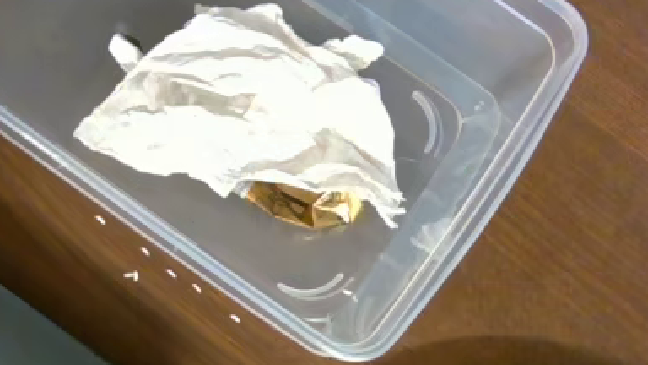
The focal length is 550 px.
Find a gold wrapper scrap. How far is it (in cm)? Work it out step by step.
Location: (313, 210)
Opposite edges: (248, 200), (356, 214)
Apparent size = sqrt((356 - 248)**2 + (214 - 200)**2) = 109 px
Physical size ~ 6.0 cm
Distance from the camera = focal length * physical size / apparent size = 550 * 6.0 / 109 = 30.3 cm
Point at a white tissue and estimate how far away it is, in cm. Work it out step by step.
Location: (242, 107)
Opposite edges: (125, 78), (391, 126)
Apparent size = sqrt((391 - 125)**2 + (126 - 78)**2) = 270 px
Physical size ~ 14.8 cm
Distance from the camera = focal length * physical size / apparent size = 550 * 14.8 / 270 = 30.1 cm
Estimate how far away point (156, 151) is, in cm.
29.2
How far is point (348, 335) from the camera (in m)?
0.317
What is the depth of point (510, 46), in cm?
27.9
